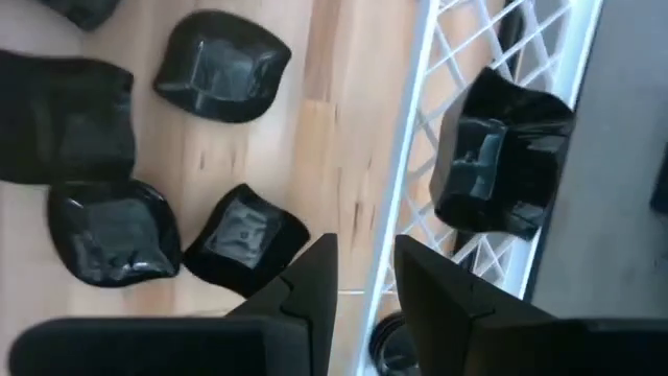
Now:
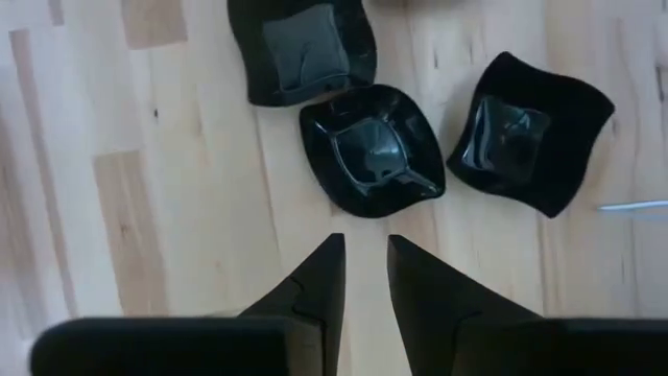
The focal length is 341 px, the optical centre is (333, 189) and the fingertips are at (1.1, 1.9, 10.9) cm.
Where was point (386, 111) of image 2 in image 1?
[144, 200]
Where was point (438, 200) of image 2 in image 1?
[175, 278]
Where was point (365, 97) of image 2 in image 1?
[124, 186]
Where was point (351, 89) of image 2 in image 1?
[112, 178]
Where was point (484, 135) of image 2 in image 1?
[218, 240]
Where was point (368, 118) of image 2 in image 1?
[130, 199]
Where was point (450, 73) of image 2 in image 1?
[211, 176]
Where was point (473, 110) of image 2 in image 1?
[215, 216]
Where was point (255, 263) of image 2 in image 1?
out of view
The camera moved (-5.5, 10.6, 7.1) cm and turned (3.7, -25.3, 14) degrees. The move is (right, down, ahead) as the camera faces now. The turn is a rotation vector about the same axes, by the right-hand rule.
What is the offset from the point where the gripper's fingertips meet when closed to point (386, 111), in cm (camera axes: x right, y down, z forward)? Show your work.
In image 1: (144, 200)
Lens distortion: small
Without the rotation = (144, 200) rotated by (-3.7, 25.3, -14) degrees = (319, 243)
Parallax in y = 243 - 111 = 132 px
Pixels from centre = 243 - 189 = 54 px
Depth = (focal length * move down - pixels from centre * move ahead) / parallax = (341 * 10.6 - 54 * 7.1) / 132 = (3614.6 - 383.4) / 132 = 3231.2 / 132 = 24.5 cm
Right of the camera = (x - centre x) * depth / focal length = (386 - 333) * 24.5 / 341 = 3.8 cm
Down from the camera = (y - centre y) * depth / focal length = (111 - 189) * 24.5 / 341 = -5.6 cm
From the fingertips = (right, down, depth) - fingertips = (3.8, -5.6, 24.5) - (1.1, 1.9, 10.9) = (2.7, -7.5, 13.6) cm
Would closing now pinch that exact spot? no
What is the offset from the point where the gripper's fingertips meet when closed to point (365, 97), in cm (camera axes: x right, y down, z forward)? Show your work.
In image 1: (124, 186)
Lens distortion: small
Without the rotation = (124, 186) rotated by (-3.7, 25.3, -14) degrees = (301, 234)
Parallax in y = 234 - 97 = 137 px
Pixels from centre = 234 - 189 = 45 px
Depth = (focal length * move down - pixels from centre * move ahead) / parallax = (341 * 10.6 - 45 * 7.1) / 137 = (3614.6 - 319.5) / 137 = 3295.1 / 137 = 24.1 cm
Right of the camera = (x - centre x) * depth / focal length = (365 - 333) * 24.1 / 341 = 2.3 cm
Down from the camera = (y - centre y) * depth / focal length = (97 - 189) * 24.1 / 341 = -6.5 cm
From the fingertips = (right, down, depth) - fingertips = (2.3, -6.5, 24.1) - (1.1, 1.9, 10.9) = (1.2, -8.4, 13.2) cm
Would closing now pinch that exact spot? no
